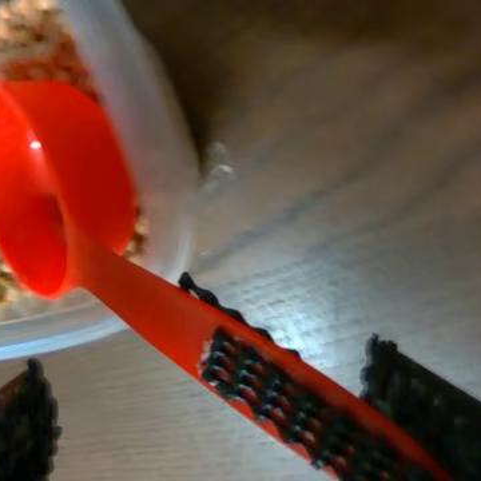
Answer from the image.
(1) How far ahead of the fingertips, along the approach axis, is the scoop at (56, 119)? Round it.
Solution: 2 inches
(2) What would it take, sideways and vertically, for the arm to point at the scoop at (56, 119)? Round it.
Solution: Left 1 inch, then up 2 inches
